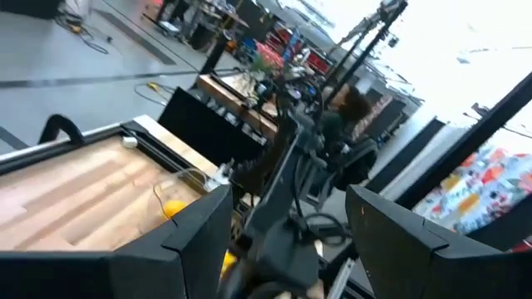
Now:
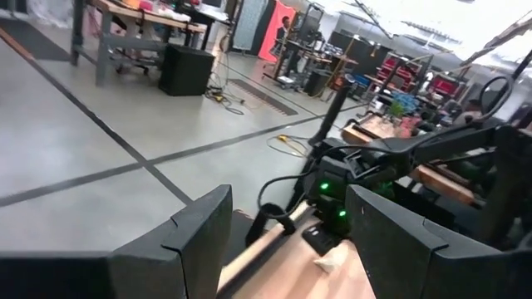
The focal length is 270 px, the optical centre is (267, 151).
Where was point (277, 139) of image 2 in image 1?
[146, 86]
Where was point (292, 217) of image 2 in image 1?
[84, 132]
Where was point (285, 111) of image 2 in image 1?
[162, 59]
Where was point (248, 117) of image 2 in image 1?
[114, 58]
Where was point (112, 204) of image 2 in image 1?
out of view
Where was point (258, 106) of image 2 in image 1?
[129, 48]
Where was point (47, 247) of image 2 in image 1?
out of view
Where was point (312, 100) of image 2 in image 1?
[196, 53]
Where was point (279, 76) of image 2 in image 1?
[162, 21]
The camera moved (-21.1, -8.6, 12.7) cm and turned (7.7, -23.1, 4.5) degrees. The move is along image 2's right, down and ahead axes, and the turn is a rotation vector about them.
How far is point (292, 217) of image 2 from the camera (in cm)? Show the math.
In image 1: (84, 132)
Lens distortion: small
Without the rotation = (84, 132) rotated by (-7.7, 23.1, -4.5) degrees = (215, 177)
Parallax in x = 215 - 292 = -77 px
Pixels from centre = 215 - 267 = -52 px
Depth = (focal length × move right - pixels from centre × move ahead) / parallax = (270 × (-21.1) - (-52) × 12.7) / (-77) = (-5697 - (-660.4)) / (-77) = -5036.6 / (-77) = 65.4 cm
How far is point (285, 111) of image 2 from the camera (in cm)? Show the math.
In image 1: (162, 59)
Lens distortion: small
Without the rotation = (162, 59) rotated by (-7.7, 23.1, -4.5) degrees = (272, 107)
Parallax in x = 272 - 285 = -13 px
Pixels from centre = 272 - 267 = 5 px
Depth = (focal length × move right - pixels from centre × move ahead) / parallax = (270 × (-21.1) - 5 × 12.7) / (-13) = (-5697 - 63.5) / (-13) = -5760.5 / (-13) = 443.1 cm
